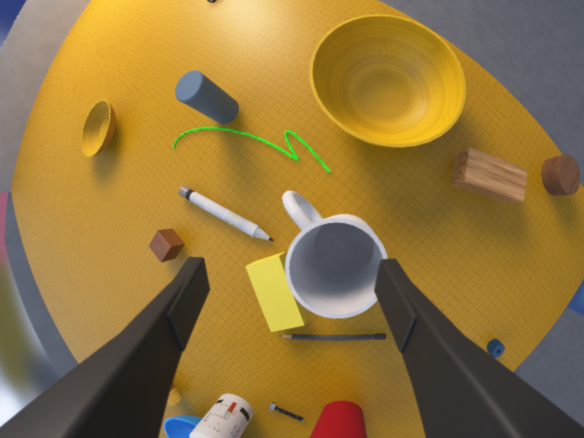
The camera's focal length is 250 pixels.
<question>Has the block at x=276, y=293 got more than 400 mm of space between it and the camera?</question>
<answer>No.</answer>
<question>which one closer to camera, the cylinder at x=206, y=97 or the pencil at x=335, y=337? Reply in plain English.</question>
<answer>That would be the cylinder.</answer>
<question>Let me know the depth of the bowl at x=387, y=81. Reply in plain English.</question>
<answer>Maybe 235 mm.</answer>
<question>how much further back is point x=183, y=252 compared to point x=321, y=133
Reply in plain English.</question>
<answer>It's 53 mm deeper.</answer>
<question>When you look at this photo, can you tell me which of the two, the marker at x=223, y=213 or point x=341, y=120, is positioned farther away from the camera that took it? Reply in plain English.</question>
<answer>Farther: the marker at x=223, y=213</answer>
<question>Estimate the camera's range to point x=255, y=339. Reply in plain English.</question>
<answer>Roughly 293 mm.</answer>
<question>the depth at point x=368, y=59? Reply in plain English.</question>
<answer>Roughly 233 mm from the viewpoint.</answer>
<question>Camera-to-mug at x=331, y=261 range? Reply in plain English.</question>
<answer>Approximately 261 mm.</answer>
